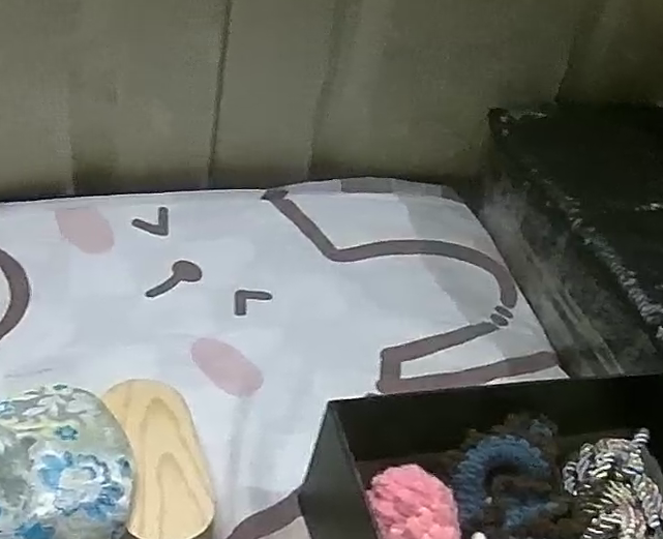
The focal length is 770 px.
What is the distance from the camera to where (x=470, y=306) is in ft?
1.446

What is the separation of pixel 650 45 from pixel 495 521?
361mm

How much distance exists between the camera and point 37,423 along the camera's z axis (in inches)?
11.17

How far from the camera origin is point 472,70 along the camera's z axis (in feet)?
1.521

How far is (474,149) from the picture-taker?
509mm

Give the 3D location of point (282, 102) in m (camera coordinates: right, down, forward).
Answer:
(-0.027, -0.098, 0.446)

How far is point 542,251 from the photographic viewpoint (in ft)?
1.426

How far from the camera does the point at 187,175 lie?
45.9cm

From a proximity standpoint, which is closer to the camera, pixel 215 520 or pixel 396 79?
pixel 215 520

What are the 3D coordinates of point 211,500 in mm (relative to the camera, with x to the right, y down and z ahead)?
(-48, 93, 299)

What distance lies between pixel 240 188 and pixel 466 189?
0.511 feet

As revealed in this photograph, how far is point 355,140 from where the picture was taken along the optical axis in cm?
47.8

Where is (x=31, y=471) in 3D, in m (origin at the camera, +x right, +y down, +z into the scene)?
(-0.113, 0.075, 0.268)

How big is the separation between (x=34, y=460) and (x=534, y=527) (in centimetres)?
19.8

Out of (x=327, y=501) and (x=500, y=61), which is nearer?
(x=327, y=501)

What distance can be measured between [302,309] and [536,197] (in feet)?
0.497

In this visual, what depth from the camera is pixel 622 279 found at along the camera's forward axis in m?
0.389

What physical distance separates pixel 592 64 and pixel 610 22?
0.109ft

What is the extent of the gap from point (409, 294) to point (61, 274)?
19.2cm

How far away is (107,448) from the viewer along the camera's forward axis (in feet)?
0.935
